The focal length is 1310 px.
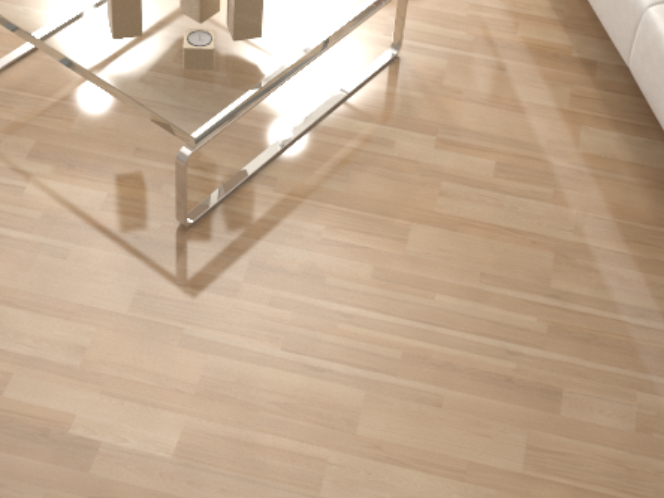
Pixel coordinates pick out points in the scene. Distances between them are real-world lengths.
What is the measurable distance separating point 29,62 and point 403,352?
1185 millimetres

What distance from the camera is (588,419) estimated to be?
102 inches

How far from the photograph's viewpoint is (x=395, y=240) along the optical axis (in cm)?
285

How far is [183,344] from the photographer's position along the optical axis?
2.63 metres

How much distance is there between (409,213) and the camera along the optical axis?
2902 mm

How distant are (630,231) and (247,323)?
2.87 ft

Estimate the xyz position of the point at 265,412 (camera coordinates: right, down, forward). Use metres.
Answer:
(-0.12, 0.30, 2.55)

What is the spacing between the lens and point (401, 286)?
2766 mm

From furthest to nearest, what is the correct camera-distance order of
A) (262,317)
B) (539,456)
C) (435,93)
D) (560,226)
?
(435,93) > (560,226) > (262,317) > (539,456)

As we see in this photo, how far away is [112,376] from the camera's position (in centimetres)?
258

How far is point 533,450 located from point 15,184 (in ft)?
4.01

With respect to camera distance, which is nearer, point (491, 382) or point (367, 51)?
point (491, 382)

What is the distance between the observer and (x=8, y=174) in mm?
2896

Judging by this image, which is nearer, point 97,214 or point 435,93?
point 97,214

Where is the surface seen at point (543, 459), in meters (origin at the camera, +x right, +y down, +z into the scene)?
(0.39, 0.38, 2.52)

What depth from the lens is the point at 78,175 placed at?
2908 mm

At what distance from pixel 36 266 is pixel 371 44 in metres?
1.04

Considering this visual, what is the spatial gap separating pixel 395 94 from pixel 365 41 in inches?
8.2

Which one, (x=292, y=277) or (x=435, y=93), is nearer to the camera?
(x=292, y=277)

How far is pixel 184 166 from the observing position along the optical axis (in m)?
2.68

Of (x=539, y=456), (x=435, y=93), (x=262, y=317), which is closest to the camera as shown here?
(x=539, y=456)

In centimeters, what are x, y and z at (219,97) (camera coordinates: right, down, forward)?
(-24, -31, 274)

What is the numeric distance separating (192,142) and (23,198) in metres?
0.44
